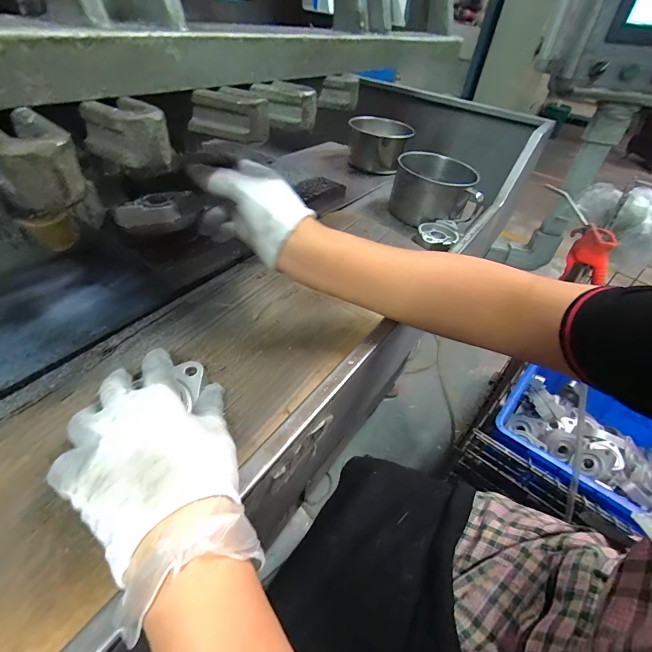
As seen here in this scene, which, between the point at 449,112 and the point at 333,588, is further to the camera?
the point at 449,112

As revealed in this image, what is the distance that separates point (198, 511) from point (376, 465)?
0.507 meters

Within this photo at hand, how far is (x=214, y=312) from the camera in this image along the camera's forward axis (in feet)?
1.224

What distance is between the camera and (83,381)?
0.304 meters

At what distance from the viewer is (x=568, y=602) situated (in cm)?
34.1

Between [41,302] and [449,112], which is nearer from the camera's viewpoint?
[41,302]

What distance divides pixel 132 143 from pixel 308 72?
0.205 m

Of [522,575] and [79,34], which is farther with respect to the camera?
[522,575]

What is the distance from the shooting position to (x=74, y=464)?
0.726 ft

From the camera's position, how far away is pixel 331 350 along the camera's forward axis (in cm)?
36.6

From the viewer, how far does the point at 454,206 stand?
65.6cm

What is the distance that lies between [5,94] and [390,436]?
127.0cm

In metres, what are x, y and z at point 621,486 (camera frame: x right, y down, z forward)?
(0.595, 0.322, 0.719)

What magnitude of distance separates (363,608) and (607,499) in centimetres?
50.7

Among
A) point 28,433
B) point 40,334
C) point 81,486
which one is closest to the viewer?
point 81,486

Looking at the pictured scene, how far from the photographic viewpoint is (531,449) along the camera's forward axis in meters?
0.741

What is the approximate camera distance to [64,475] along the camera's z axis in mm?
220

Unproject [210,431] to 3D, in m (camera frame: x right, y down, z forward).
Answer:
(-0.077, 0.070, 0.238)

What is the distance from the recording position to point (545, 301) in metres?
0.325

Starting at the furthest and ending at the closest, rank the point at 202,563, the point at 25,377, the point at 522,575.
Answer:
the point at 522,575 > the point at 25,377 > the point at 202,563

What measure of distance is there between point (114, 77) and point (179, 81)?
0.042 metres

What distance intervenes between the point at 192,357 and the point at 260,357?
6.3 centimetres

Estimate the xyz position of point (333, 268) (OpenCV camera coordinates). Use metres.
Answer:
(0.006, -0.050, 0.315)
